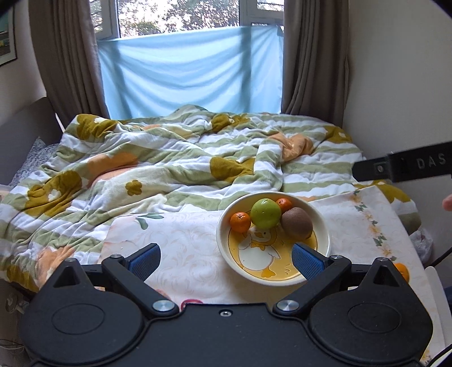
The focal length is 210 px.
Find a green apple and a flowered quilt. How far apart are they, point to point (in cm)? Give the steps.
Green apple: at (265, 212), depth ≈ 34.5 cm
Flowered quilt: at (192, 159), depth ≈ 80.1 cm
Difference across the image ≈ 25.9 cm
Depth difference = 80.1 - 34.5 = 45.6 cm
Distance = √(difference across the image² + depth difference²) = √(25.9² + 45.6²) = 52.4 cm
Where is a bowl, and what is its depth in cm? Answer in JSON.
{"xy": [269, 251], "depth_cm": 33.8}
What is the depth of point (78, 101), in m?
1.04
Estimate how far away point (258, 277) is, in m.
0.30
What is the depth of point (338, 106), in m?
1.18
